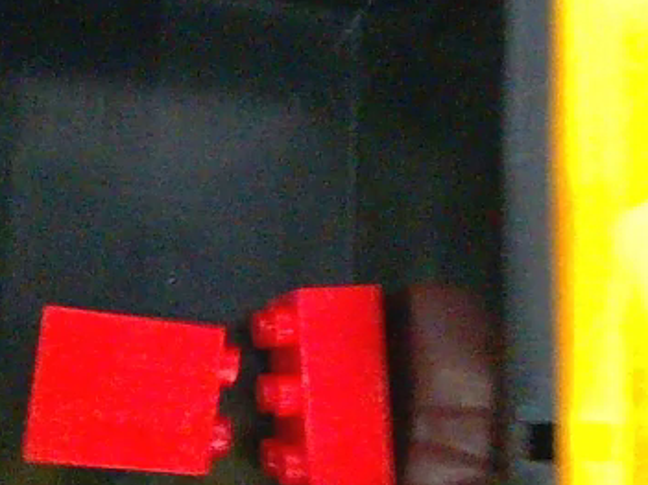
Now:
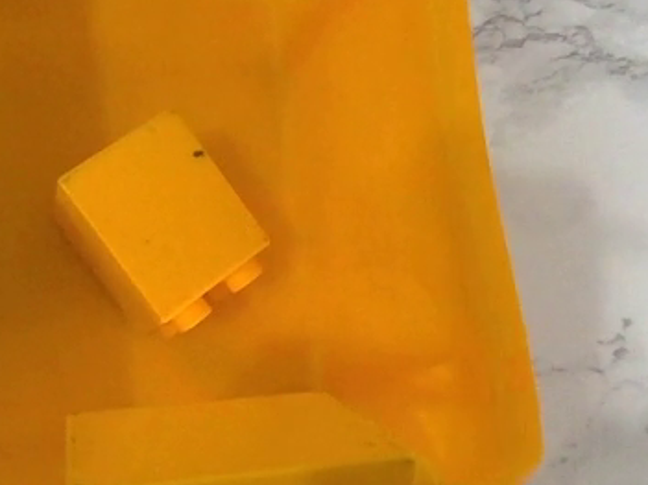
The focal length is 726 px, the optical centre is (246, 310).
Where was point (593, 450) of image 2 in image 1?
out of view
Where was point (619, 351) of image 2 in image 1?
out of view
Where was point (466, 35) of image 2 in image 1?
out of view
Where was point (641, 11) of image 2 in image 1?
out of view
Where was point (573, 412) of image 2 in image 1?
out of view
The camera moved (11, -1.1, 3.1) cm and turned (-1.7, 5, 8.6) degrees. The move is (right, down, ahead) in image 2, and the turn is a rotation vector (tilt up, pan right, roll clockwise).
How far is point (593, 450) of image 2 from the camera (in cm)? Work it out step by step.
In image 1: out of view, so can't triangulate
Depth ≈ 22.6 cm
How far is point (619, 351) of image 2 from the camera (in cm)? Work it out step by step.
In image 1: out of view, so can't triangulate
Depth ≈ 23.3 cm
